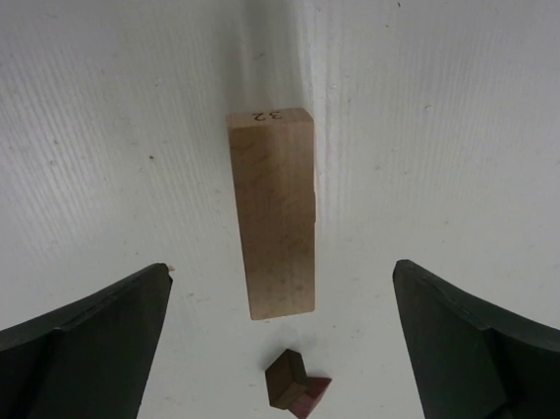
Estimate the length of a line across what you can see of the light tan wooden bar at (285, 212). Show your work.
Real size ~ 2.5 cm
Edges: (237, 217), (315, 210)
Apparent size = sqrt((315 - 237)**2 + (217 - 210)**2) = 78 px
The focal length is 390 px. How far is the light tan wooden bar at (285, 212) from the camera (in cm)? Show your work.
Depth = focal length * real size / apparent size = 390 * 2.5 / 78 = 12.5 cm
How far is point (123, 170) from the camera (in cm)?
19.6
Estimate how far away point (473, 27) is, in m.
0.192
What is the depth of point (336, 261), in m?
0.254
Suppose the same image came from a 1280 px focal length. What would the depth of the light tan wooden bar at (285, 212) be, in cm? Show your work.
Depth = focal length * real size / apparent size = 1280 * 2.5 / 78 = 41.0 cm
